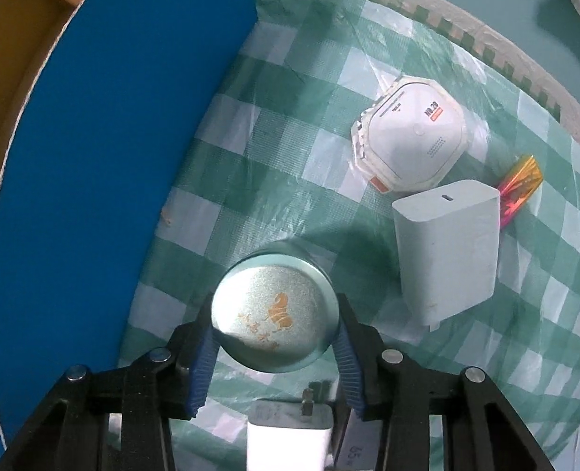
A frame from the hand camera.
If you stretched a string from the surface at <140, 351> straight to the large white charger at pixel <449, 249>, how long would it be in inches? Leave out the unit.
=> 7.2
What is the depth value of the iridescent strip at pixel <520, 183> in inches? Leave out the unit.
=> 5.4
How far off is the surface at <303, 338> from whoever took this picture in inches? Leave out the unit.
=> 3.5
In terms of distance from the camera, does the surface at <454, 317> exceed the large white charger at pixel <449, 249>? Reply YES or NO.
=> YES
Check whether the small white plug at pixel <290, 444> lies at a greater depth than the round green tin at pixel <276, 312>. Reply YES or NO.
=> YES
